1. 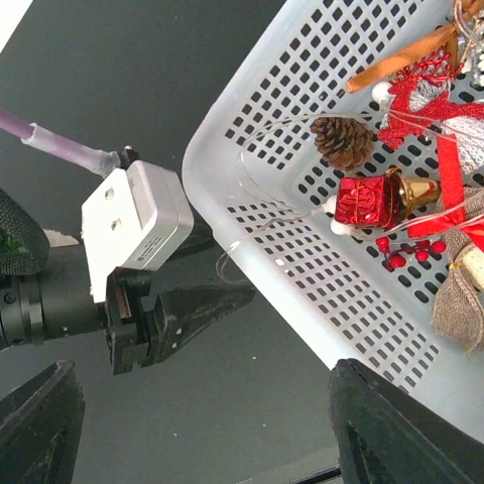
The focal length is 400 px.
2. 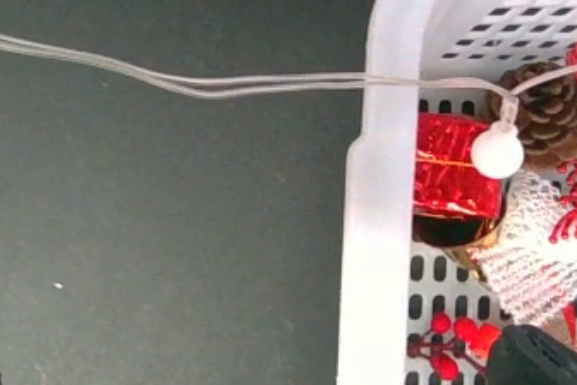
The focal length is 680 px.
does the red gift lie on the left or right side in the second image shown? right
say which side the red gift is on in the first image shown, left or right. right
